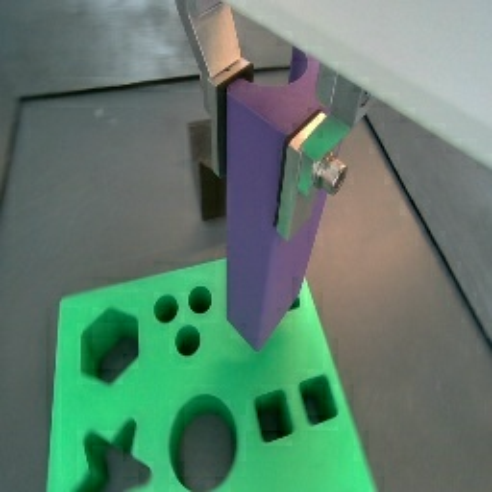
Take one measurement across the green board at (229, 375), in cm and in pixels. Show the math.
Real size ≈ 23.1 cm
Opposite edges: (56, 375), (337, 375)
Size in pixels = 337 - 56 = 281 px
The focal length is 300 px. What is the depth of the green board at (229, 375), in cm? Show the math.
Depth = focal length × real size / size in pixels = 300 × 23.1 / 281 = 24.7 cm
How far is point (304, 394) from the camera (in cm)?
27.4
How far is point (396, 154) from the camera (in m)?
0.443
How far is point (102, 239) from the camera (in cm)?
36.2
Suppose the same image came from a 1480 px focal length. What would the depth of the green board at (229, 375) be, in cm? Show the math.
Depth = focal length × real size / size in pixels = 1480 × 23.1 / 281 = 121.7 cm
